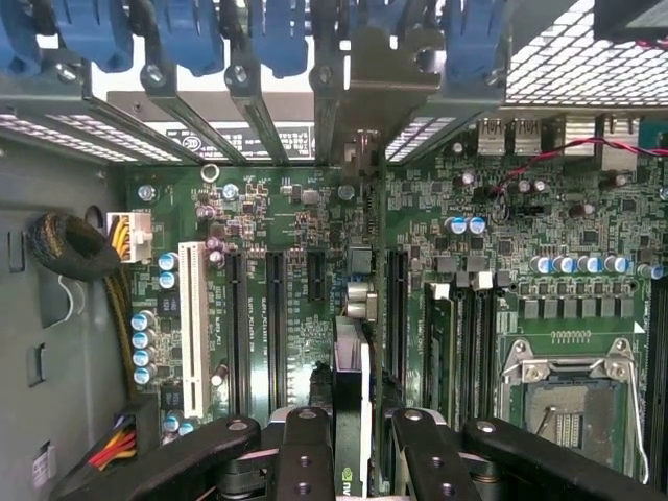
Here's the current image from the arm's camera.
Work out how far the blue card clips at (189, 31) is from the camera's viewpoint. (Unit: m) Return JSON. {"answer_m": 0.083}
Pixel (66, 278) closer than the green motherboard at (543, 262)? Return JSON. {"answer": true}
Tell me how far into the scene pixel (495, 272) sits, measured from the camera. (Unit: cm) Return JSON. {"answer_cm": 20.0}
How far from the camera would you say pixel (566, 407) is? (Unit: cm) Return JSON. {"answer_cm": 22.0}
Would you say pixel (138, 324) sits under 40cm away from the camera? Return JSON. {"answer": true}
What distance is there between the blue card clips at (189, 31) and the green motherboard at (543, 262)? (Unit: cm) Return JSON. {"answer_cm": 19.1}
